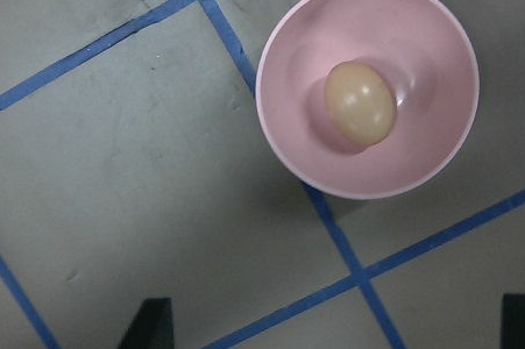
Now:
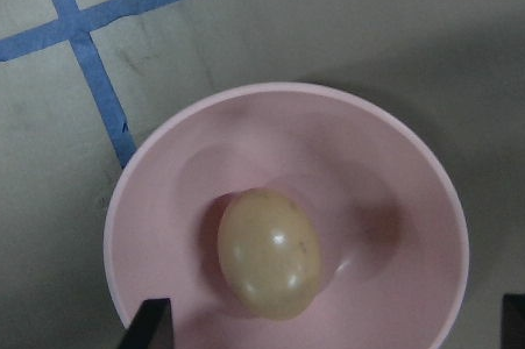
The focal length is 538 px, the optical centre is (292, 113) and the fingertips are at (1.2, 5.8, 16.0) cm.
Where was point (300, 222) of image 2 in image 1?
[377, 79]
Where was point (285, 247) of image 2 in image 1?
[371, 96]
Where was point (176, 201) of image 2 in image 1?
[288, 87]
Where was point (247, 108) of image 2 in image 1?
[323, 9]
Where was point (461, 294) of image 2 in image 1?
[476, 105]
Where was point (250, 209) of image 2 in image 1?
[346, 71]
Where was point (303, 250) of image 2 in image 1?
[381, 97]
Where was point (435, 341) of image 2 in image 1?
[462, 136]
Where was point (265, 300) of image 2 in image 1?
[364, 132]
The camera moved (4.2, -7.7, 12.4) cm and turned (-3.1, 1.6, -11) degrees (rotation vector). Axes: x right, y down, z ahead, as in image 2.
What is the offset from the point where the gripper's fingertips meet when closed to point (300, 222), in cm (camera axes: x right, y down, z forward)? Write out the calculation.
Same point in image 1: (377, 79)
Lens distortion: small
Without the rotation = (377, 79) rotated by (3.1, -1.6, 11) degrees = (370, 65)
Parallax in y = 65 - 222 = -157 px
Pixels from centre = 65 - 113 = -48 px
Depth = (focal length · move down - pixels from centre · move ahead) / parallax = (538 · (-7.7) - (-48) · 12.4) / (-157) = (-4142.6 - (-595.2)) / (-157) = -3547.4 / (-157) = 22.6 cm
Right of the camera = (x - centre x) · depth / focal length = (300 - 292) · 22.6 / 538 = 0.3 cm
Down from the camera = (y - centre y) · depth / focal length = (222 - 113) · 22.6 / 538 = 4.6 cm
Offset = (right, down, depth) - fingertips = (0.3, 4.6, 22.6) - (1.2, 5.8, 16.0) = (-0.9, -1.2, 6.6) cm
Would the fingertips close on that exact spot? no
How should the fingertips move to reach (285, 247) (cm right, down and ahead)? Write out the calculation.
Same point in image 1: (371, 96)
Lens distortion: small
Without the rotation = (371, 96) rotated by (3.1, -1.6, 11) degrees = (361, 81)
Parallax in y = 81 - 247 = -166 px
Pixels from centre = 81 - 113 = -32 px
Depth = (focal length · move down - pixels from centre · move ahead) / parallax = (538 · (-7.7) - (-32) · 12.4) / (-166) = (-4142.6 - (-396.8)) / (-166) = -3745.8 / (-166) = 22.6 cm
Right of the camera = (x - centre x) · depth / focal length = (285 - 292) · 22.6 / 538 = -0.3 cm
Down from the camera = (y - centre y) · depth / focal length = (247 - 113) · 22.6 / 538 = 5.6 cm
Offset = (right, down, depth) - fingertips = (-0.3, 5.6, 22.6) - (1.2, 5.8, 16.0) = (-1.5, -0.2, 6.6) cm
Would the fingertips close on that exact spot? no
